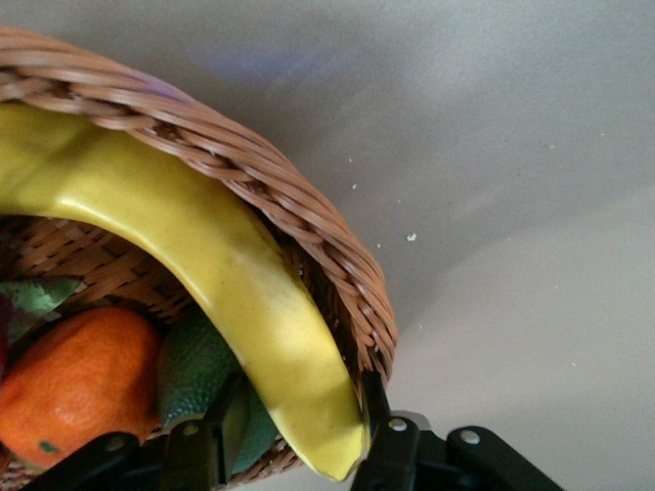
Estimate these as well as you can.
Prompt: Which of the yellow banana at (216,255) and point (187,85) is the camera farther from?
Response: Point (187,85).

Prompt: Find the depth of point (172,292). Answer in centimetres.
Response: 20.8 cm.

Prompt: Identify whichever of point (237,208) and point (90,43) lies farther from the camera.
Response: Point (90,43).

